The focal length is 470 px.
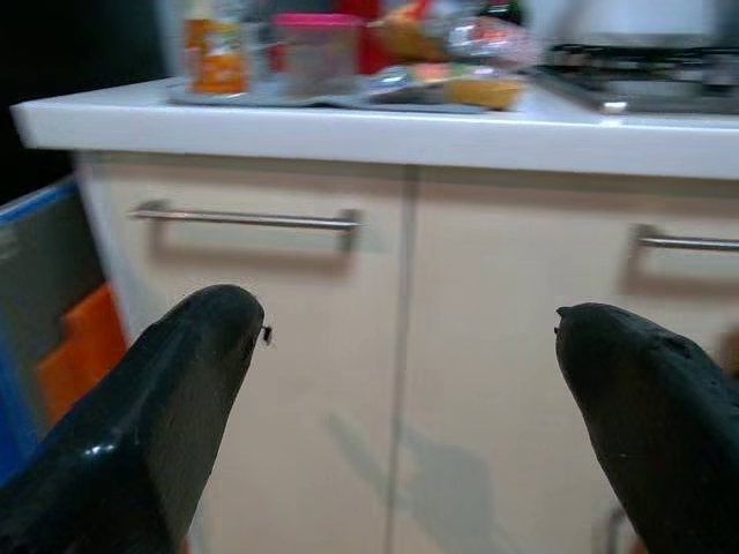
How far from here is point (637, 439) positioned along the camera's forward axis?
0.08m

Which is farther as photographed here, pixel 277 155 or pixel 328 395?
pixel 328 395

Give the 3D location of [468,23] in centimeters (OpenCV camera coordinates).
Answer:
(8.8, -21.0, 39.7)

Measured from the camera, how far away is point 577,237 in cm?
40.2

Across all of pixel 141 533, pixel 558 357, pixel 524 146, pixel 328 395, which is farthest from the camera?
pixel 328 395

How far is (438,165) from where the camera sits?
0.39 meters

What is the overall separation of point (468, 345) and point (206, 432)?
16.27 inches

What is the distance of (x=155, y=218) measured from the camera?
447mm

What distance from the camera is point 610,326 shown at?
8.5cm

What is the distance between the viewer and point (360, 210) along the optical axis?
418 mm

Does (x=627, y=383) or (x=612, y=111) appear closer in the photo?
(x=627, y=383)

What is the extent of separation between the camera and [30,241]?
40.5 cm

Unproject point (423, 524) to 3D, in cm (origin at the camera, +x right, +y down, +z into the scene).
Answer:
(7.6, 33.1, 60.9)

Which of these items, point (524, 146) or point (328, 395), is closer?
point (524, 146)

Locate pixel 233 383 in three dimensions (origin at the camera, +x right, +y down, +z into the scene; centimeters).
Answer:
(-2.6, 2.2, 9.3)

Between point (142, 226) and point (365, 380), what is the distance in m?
0.28

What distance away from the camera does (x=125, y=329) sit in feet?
1.71

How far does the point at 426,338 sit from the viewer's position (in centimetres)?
47.2

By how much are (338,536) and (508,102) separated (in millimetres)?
588

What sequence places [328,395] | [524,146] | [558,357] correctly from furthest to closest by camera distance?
1. [328,395]
2. [524,146]
3. [558,357]

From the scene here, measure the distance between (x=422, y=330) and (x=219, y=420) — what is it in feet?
1.29

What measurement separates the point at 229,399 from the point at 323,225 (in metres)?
0.33

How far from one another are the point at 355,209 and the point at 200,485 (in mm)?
352
